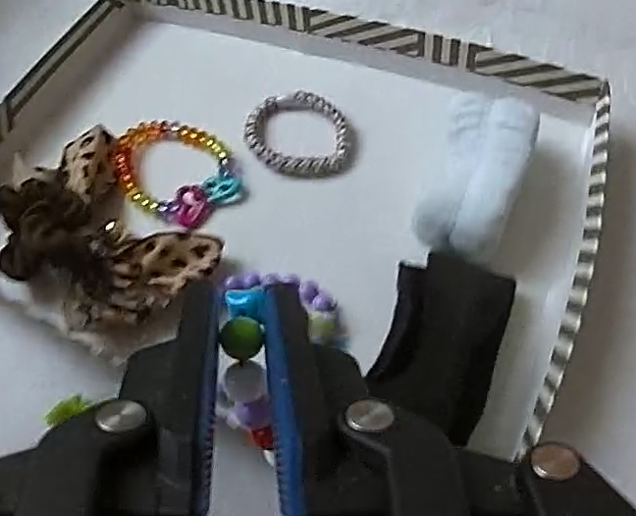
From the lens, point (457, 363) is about 219 millimetres away.
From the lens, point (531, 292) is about 271 millimetres away.
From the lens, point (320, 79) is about 346 millimetres away.
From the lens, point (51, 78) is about 344 millimetres away.
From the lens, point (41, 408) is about 259 millimetres away.
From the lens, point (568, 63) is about 334 millimetres away.
